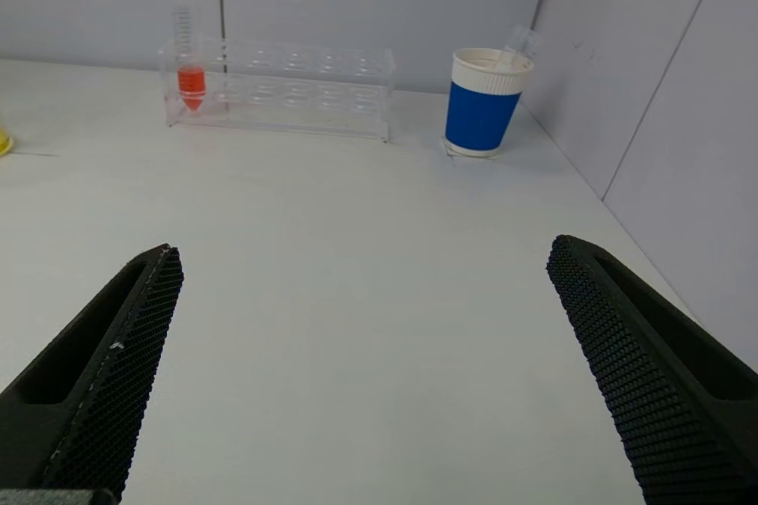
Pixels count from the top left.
Question: Am I right that the blue paper cup is wider than 3 centimetres? Reply YES or NO.
Answer: YES

Question: What's the camera depth reading for the blue paper cup? A rough figure will do. Say it as you would aloud.
Answer: Forty-six centimetres

Question: how long the blue paper cup in real life
A rough figure will do. Say it as you would aloud.
Answer: Eleven centimetres

